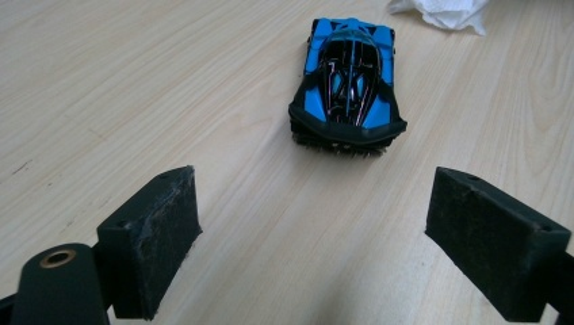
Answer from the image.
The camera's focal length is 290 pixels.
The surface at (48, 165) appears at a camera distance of 19 centimetres.
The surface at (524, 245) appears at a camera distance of 7 centimetres.
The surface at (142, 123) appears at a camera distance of 21 centimetres.
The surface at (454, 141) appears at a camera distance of 20 centimetres.
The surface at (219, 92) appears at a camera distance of 23 centimetres.
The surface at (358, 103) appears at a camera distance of 18 centimetres.
